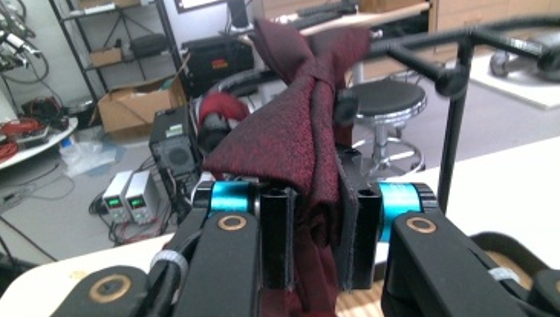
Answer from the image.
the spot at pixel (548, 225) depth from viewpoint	1 foot
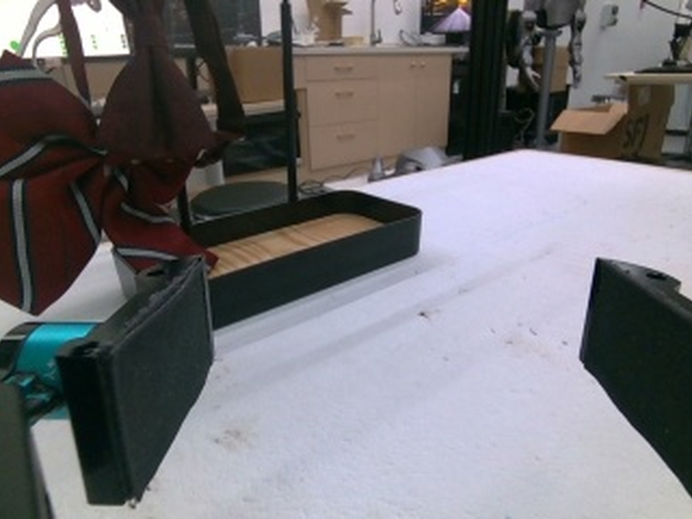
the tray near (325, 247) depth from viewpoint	1 foot
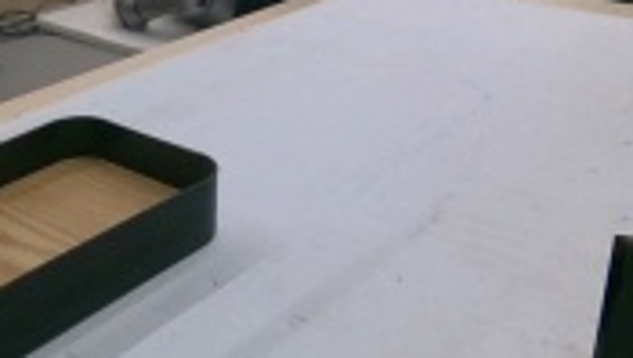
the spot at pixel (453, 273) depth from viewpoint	1 foot
